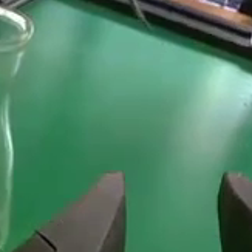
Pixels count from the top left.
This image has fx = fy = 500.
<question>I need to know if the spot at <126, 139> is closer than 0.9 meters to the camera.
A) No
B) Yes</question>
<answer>B)</answer>
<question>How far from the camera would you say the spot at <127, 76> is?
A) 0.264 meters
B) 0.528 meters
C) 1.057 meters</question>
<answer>B)</answer>
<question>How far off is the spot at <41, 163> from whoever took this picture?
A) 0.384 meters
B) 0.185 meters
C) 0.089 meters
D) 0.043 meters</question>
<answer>A)</answer>
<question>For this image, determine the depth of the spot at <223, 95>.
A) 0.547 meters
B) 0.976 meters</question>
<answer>A)</answer>
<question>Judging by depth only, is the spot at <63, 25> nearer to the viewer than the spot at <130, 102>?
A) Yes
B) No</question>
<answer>B)</answer>
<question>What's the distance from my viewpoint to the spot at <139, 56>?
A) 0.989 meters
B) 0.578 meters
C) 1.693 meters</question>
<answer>B)</answer>
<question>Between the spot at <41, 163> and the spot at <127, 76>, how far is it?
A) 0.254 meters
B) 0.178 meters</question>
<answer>B)</answer>
